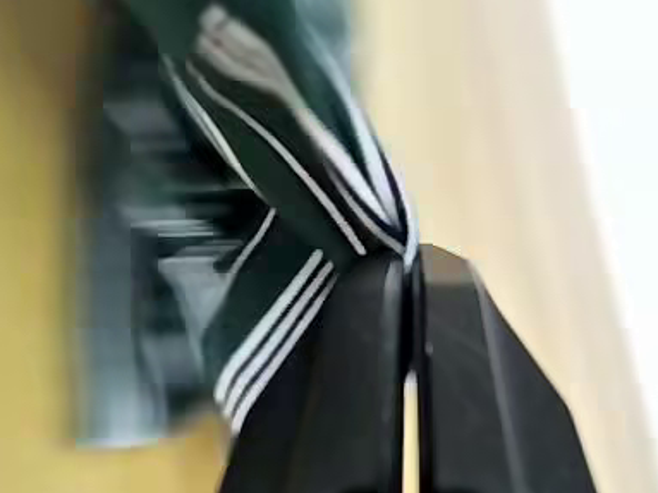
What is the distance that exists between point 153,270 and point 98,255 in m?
0.014

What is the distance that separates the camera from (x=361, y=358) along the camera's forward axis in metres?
0.065

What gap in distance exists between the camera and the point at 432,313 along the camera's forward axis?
2.73 inches

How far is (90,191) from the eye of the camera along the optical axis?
0.144m

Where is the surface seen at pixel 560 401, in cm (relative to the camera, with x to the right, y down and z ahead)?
(2.8, 1.8, 6.2)

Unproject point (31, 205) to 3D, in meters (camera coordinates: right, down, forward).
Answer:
(-0.076, -0.011, 0.138)

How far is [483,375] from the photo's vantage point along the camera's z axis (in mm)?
62

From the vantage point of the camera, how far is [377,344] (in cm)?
6.7

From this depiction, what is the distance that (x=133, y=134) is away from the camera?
14.8 cm

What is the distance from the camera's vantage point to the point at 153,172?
0.147 metres

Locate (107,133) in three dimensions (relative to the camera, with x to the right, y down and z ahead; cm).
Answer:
(-6.1, -3.2, 14.7)

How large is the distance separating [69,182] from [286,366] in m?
0.105

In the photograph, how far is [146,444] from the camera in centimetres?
14.8

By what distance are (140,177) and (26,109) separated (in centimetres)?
3.3

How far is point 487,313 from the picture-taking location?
2.76 inches
